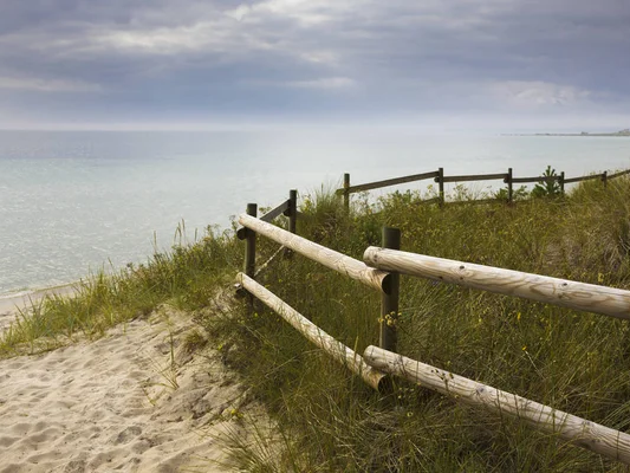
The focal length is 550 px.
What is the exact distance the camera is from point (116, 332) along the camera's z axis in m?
7.62

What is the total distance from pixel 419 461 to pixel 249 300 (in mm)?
3526

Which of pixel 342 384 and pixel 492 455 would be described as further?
pixel 342 384

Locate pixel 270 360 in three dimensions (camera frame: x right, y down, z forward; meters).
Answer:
(-0.39, 1.07, 4.80)

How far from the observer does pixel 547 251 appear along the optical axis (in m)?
6.72

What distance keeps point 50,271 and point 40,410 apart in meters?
13.8

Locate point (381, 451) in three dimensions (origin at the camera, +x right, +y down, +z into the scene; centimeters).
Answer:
(41, 131, 338)

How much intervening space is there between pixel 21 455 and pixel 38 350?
318 centimetres

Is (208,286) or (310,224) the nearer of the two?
(208,286)

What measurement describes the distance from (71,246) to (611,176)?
20.4m

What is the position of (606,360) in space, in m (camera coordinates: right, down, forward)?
(2.09, 0.88, 3.94)

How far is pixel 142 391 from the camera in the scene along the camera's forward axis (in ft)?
18.7

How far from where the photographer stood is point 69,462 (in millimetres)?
4491

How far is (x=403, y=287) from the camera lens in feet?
16.1

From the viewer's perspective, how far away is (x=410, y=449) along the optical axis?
3.19m

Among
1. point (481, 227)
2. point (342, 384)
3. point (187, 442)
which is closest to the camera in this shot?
point (342, 384)

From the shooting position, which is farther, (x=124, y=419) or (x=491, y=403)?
(x=124, y=419)

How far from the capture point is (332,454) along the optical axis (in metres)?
3.53

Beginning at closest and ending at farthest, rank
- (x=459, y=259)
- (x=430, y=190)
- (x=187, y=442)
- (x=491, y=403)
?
1. (x=491, y=403)
2. (x=187, y=442)
3. (x=459, y=259)
4. (x=430, y=190)

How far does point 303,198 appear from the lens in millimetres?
10321

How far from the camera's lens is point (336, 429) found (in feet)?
11.6

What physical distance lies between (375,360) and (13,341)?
6.42 meters

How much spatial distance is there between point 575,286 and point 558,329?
1756 millimetres
